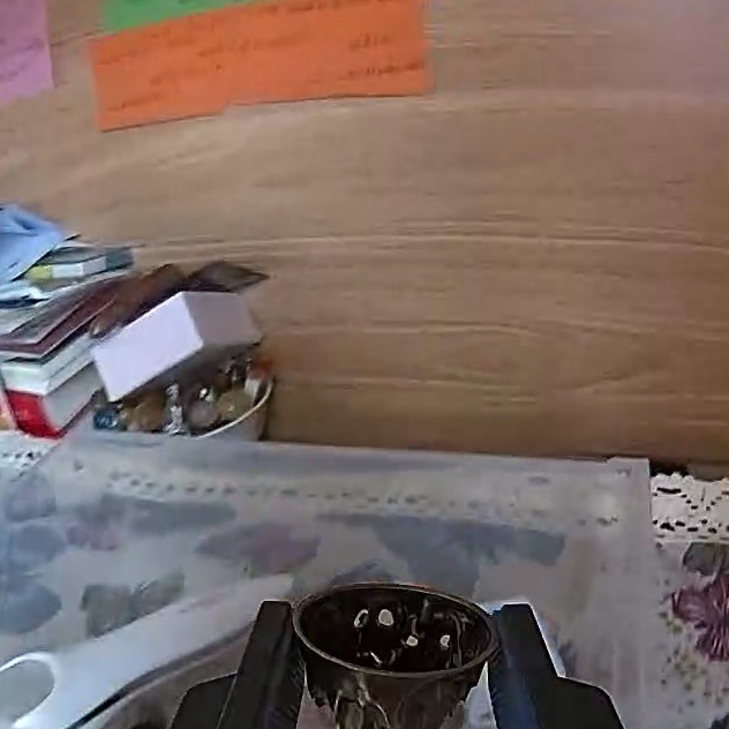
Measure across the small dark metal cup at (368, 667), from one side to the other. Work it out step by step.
Physical span: about 2.6 cm
Opposite edges: (330, 713), (434, 591)
Span in the image = sqrt((434 - 330)^2 + (713 - 591)^2) = 160 px
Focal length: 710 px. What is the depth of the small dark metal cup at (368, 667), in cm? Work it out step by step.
Depth = focal length * physical span / span in the image = 710 * 2.6 / 160 = 11.5 cm
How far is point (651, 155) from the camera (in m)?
0.314
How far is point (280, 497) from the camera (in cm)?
36.8
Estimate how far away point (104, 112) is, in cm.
37.5
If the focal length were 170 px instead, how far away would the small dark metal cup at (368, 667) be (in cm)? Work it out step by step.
Depth = focal length * physical span / span in the image = 170 * 2.6 / 160 = 2.8 cm
